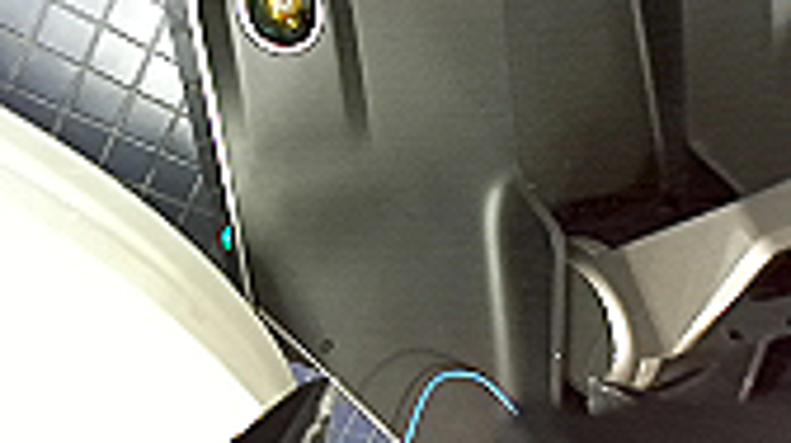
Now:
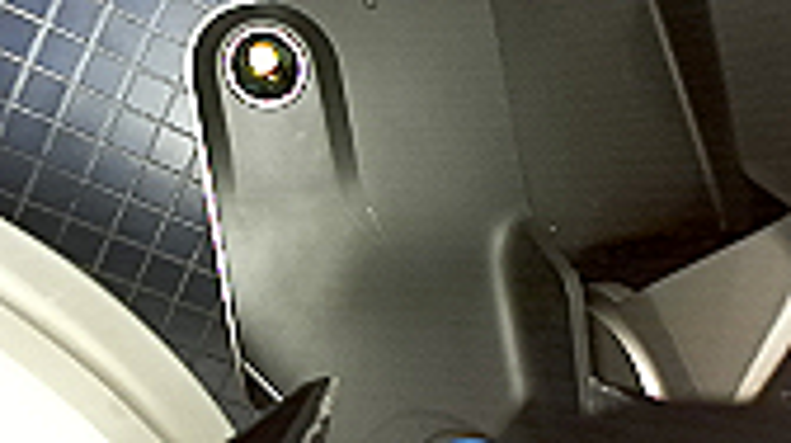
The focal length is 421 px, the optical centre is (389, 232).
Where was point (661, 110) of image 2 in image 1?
[629, 80]
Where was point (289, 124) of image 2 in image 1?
[303, 74]
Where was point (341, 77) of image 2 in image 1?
[355, 28]
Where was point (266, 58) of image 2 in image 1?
[285, 0]
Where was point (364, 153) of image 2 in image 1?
[375, 106]
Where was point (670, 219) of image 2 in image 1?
[627, 179]
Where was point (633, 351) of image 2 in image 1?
[605, 294]
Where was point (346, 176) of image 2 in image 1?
[356, 131]
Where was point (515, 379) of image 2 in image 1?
[500, 314]
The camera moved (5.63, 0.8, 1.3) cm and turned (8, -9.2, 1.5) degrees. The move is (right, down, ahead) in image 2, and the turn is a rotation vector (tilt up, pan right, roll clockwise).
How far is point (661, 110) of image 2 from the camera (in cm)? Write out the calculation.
Match in image 1: (629, 80)
Lens distortion: small
Corrected for the turn = (629, 80) rotated by (-8, 9.2, -1.5) degrees = (711, 123)
Shift in x = 711 - 661 = 50 px
Pixels from centre = 711 - 389 = 322 px
Depth = (focal length * move right - pixels from centre * move ahead) / shift = (421 * 5.63 - 322 * 1.3) / 50 = (2370.23 - 418.6) / 50 = 1951.63 / 50 = 39.0 cm
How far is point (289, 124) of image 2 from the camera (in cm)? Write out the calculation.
Match in image 1: (303, 74)
Lens distortion: small
Corrected for the turn = (303, 74) rotated by (-8, 9.2, -1.5) degrees = (371, 142)
Shift in x = 371 - 289 = 82 px
Pixels from centre = 371 - 389 = -18 px
Depth = (focal length * move right - pixels from centre * move ahead) / shift = (421 * 5.63 - (-18) * 1.3) / 82 = (2370.23 - (-23.4)) / 82 = 2393.63 / 82 = 29.2 cm
